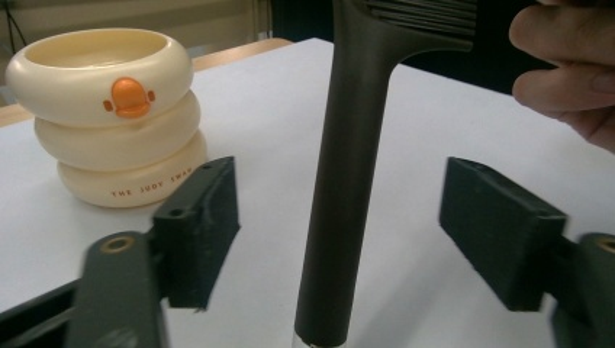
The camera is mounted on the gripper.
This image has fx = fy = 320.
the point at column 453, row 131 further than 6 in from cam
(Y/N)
Y
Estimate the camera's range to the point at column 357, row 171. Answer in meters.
roughly 0.09 m
